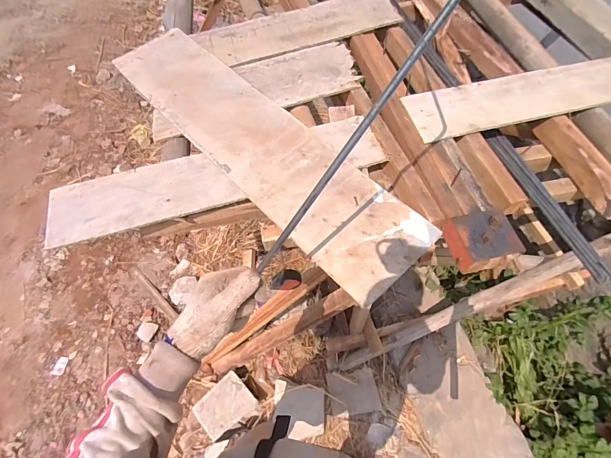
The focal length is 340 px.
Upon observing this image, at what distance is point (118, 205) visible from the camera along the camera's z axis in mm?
662

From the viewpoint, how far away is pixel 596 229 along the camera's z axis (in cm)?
146.2

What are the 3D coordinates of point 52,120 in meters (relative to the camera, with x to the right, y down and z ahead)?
(-1.732, -0.746, 2.299)

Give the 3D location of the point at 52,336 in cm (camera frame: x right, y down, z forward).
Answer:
(-118.8, 50.6, 157.6)

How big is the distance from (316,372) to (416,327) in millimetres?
464

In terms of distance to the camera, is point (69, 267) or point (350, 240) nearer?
point (350, 240)

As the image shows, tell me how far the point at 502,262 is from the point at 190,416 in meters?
1.31

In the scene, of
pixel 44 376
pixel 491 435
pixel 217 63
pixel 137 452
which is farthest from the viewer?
pixel 44 376

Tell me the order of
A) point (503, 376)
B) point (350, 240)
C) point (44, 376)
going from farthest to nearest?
point (503, 376) > point (44, 376) > point (350, 240)

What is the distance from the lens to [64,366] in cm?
151.5

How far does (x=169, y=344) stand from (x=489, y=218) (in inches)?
21.42

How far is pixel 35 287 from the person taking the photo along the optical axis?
1701mm

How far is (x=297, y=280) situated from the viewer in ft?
2.62

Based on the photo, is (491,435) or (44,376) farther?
(44,376)

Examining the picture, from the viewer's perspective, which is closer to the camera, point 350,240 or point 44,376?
point 350,240

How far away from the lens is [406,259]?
0.57 m

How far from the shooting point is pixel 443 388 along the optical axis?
1358 mm

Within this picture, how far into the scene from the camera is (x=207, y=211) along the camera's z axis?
2.209 ft

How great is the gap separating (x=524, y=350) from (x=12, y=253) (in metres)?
2.69

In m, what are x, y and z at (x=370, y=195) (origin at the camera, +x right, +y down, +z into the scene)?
(0.124, -0.065, 0.645)

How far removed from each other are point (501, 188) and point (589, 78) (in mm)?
465

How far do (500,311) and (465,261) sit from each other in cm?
170.2

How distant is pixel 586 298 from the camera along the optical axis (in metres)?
1.58
